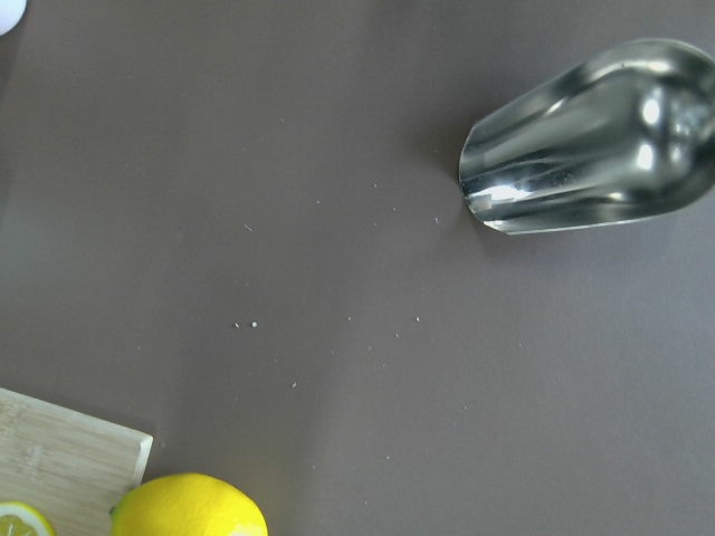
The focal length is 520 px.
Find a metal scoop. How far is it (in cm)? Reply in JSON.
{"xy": [593, 140], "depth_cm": 30.0}
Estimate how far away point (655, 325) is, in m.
0.326
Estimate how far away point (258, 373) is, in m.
0.330
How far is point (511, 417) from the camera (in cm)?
32.7
